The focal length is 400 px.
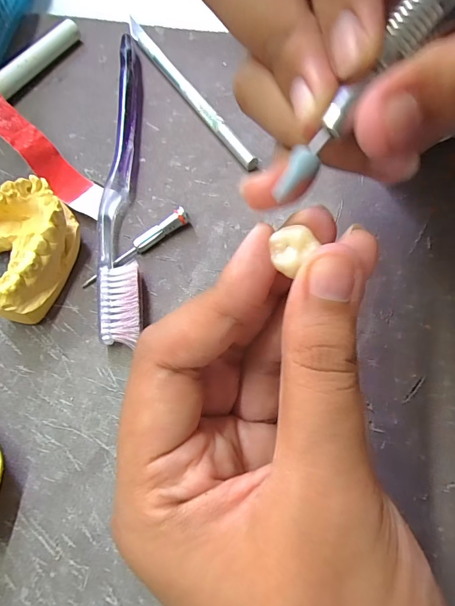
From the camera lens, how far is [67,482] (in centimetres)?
15.6

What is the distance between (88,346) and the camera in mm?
177

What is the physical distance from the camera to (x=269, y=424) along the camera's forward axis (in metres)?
0.115

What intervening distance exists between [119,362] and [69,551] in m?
0.072

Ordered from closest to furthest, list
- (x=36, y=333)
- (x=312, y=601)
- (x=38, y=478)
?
(x=312, y=601)
(x=38, y=478)
(x=36, y=333)

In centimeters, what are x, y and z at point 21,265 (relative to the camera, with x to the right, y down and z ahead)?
(-8.5, -1.6, 16.5)

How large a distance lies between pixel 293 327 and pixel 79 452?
0.117 m

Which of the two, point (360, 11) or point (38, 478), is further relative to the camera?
point (38, 478)

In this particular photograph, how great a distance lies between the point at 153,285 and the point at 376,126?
0.127 metres

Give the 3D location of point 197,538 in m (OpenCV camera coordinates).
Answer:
(-0.006, 0.050, 0.085)

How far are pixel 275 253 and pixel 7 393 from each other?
0.138m

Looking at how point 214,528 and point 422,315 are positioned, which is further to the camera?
point 422,315

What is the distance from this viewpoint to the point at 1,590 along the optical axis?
0.143 m

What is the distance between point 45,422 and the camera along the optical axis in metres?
0.164

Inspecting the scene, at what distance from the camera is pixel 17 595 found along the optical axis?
0.142m

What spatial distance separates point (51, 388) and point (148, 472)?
0.099 metres

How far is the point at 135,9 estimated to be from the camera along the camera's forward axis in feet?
1.066

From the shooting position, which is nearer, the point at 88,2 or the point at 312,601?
the point at 312,601

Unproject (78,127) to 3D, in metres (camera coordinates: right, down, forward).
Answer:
(-0.083, -0.098, 0.223)

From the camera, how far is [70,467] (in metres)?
0.158

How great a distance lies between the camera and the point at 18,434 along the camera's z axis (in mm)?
162

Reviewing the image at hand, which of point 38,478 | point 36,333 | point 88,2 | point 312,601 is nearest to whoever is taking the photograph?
point 312,601

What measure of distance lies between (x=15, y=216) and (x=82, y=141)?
0.203 feet
